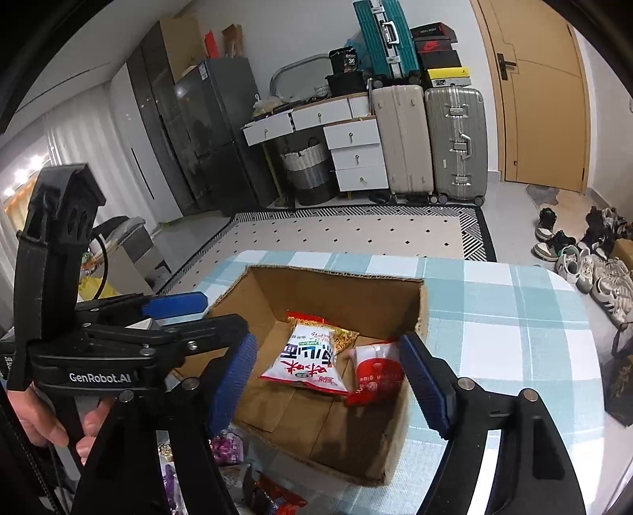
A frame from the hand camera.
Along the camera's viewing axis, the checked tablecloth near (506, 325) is 22.3 centimeters out.
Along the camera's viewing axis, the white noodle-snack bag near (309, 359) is 20.7 centimeters out.
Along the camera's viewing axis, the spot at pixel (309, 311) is 27.2 centimeters out.
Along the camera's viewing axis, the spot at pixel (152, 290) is 142.2 centimeters out.
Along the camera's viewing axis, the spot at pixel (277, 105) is 143.8 centimeters out.
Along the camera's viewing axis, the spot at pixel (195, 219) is 242.1 centimeters out.
